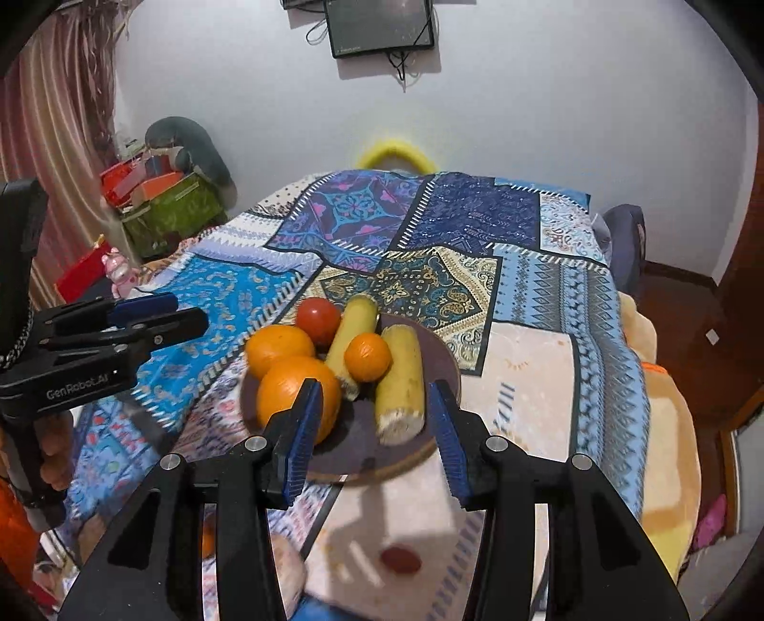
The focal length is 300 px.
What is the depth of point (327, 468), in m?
0.18
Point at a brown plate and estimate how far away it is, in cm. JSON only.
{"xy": [351, 455], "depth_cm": 19.9}
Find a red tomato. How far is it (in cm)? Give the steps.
Pixel: (319, 317)
Edges: (297, 312), (336, 329)
Apparent size = sqrt((336 - 297)^2 + (329 - 312)^2) = 43 px
Physical size ≈ 4.2 cm
Distance from the camera = focal length * physical size / apparent size = 300 * 4.2 / 43 = 29.3 cm
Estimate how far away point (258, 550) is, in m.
0.04
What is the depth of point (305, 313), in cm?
28.1
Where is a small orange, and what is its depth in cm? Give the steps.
Pixel: (367, 354)
Edges: (352, 339), (382, 375)
Apparent size = sqrt((382 - 352)^2 + (375 - 339)^2) = 47 px
Physical size ≈ 3.5 cm
Distance from the camera = focal length * physical size / apparent size = 300 * 3.5 / 47 = 22.3 cm
